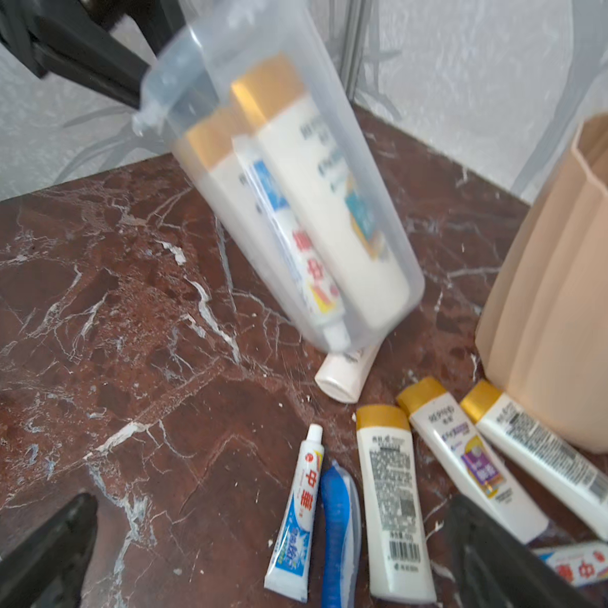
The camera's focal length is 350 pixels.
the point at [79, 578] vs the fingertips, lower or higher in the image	lower
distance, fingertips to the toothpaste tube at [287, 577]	17.3 centimeters
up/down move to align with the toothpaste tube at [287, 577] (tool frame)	15.9 centimeters down
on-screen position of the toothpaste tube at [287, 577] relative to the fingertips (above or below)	below
